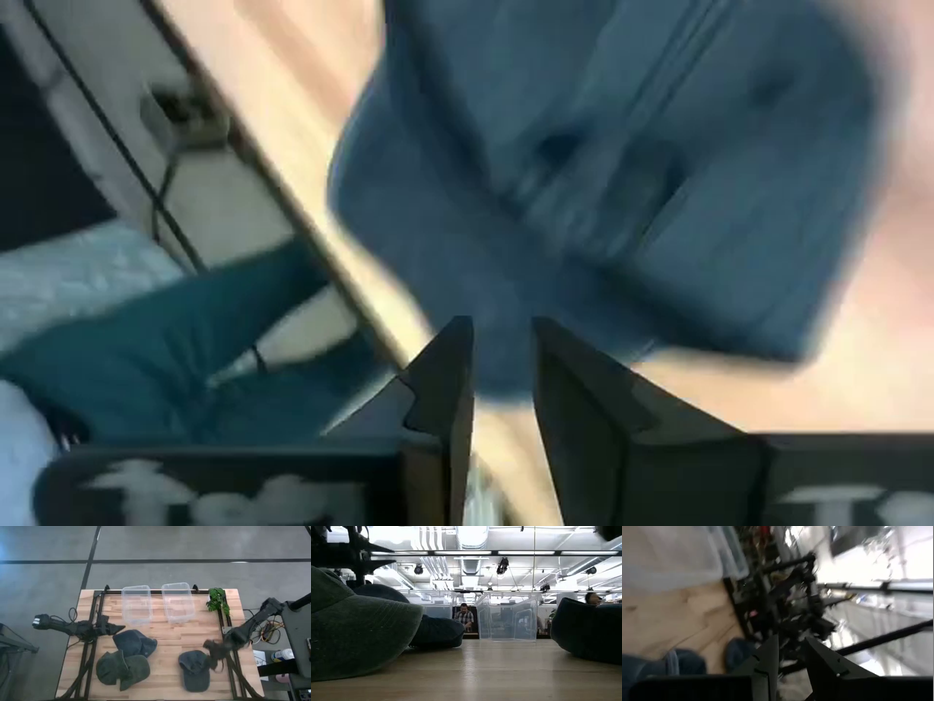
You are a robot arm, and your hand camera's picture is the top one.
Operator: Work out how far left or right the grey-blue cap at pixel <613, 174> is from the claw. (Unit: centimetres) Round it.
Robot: About 6 centimetres to the right, I think.
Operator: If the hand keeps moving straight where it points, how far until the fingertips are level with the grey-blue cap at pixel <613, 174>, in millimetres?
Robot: Roughly 116 millimetres ahead of the tips.
